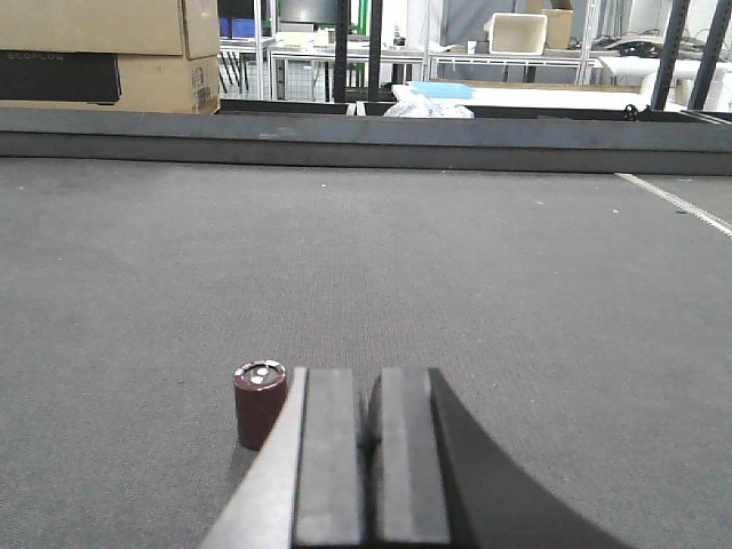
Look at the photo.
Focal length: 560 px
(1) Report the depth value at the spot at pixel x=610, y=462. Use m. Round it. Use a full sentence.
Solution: Relative to the camera, the spot at pixel x=610, y=462 sits at a depth of 0.32 m.
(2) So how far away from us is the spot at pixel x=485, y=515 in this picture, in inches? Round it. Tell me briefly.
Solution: The depth of the spot at pixel x=485, y=515 is 3 in.
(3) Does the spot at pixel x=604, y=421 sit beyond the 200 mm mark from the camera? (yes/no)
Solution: yes
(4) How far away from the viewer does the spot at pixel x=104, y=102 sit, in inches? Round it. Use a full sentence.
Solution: The estimated depth of the spot at pixel x=104, y=102 from the camera is 35 in.
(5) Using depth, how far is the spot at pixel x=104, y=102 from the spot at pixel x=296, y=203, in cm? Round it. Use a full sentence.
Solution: The vector from the spot at pixel x=104, y=102 to the spot at pixel x=296, y=203 has a length of 39 cm.
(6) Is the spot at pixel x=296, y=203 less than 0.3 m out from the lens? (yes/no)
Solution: no
